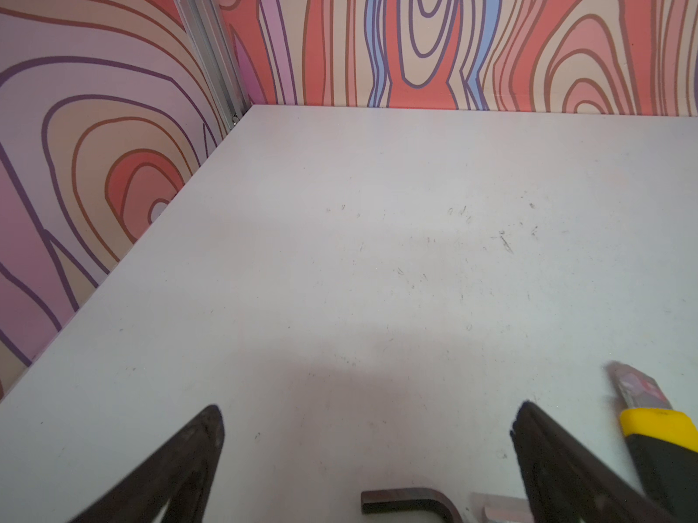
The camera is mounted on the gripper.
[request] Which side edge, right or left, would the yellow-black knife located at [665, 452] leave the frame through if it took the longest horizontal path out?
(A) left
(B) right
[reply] (A)
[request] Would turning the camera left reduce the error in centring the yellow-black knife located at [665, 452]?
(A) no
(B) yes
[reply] (A)
